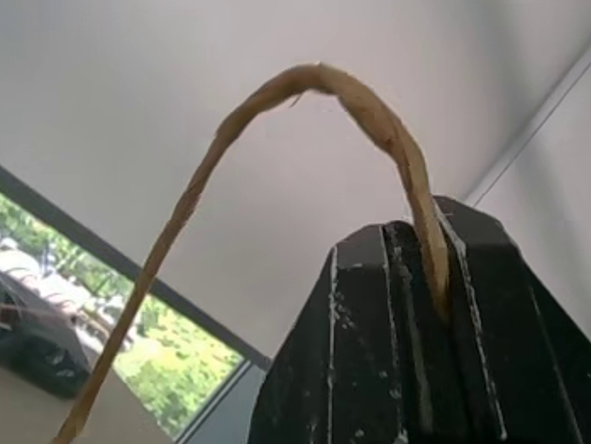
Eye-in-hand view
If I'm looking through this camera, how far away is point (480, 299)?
About 6.8 cm.

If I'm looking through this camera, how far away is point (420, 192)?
About 8.0 cm.

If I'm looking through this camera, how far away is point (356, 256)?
About 8.0 cm.

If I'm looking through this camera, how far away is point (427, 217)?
About 7.8 cm.

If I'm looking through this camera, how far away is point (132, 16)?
About 93.0 cm.

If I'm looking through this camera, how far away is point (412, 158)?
About 8.2 cm.

